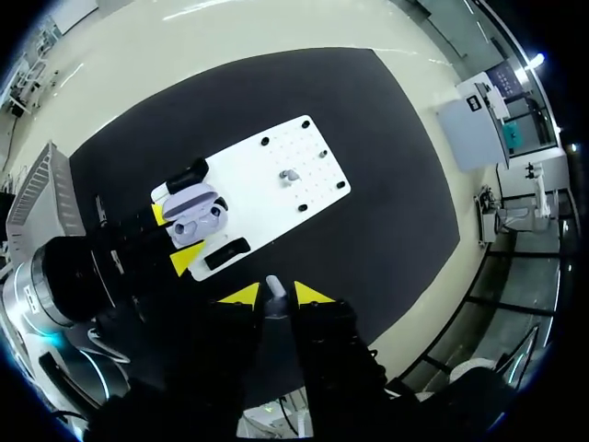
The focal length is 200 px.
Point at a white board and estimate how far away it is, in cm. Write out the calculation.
Pixel: (244, 170)
Opposite edges: (225, 149), (276, 237)
Apparent size = √((276 − 225)² + (237 − 149)²) = 102 px
Real size ≈ 15.6 cm
Depth = focal length × real size ÷ apparent size = 200 × 15.6 ÷ 102 = 30.6 cm
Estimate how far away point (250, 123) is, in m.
0.297
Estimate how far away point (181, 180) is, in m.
0.238
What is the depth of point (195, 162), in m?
0.243
